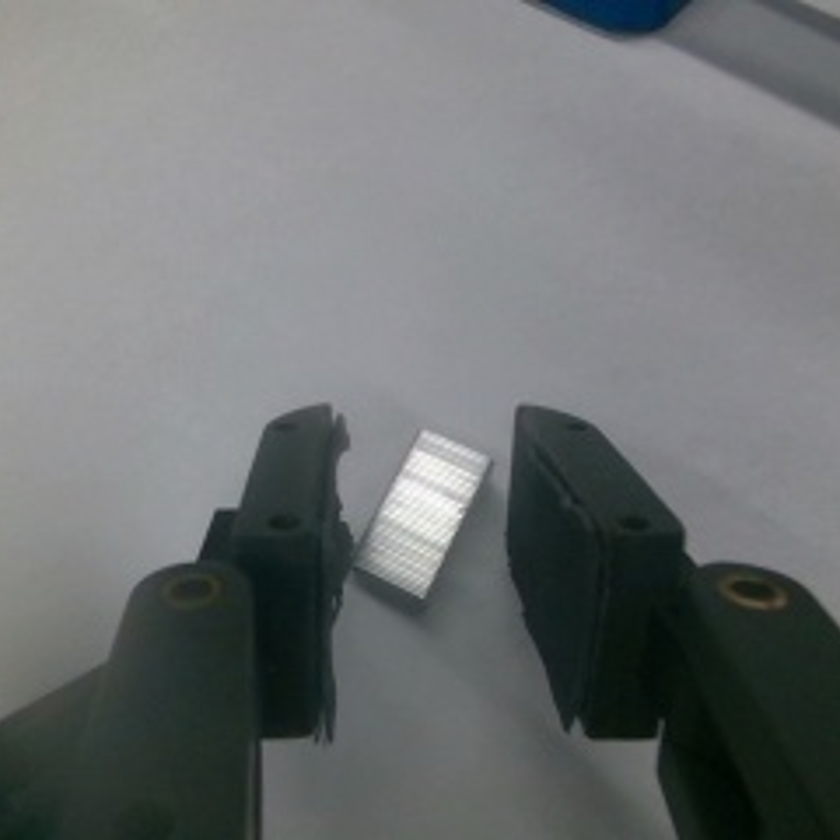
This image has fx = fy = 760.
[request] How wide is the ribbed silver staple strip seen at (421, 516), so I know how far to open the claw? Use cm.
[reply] It's about 1.2 centimeters across.
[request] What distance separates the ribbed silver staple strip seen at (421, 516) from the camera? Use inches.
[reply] Maybe 4.6 inches.
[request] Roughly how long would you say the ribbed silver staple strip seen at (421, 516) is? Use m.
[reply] I make the ribbed silver staple strip seen at (421, 516) about 0.025 meters.
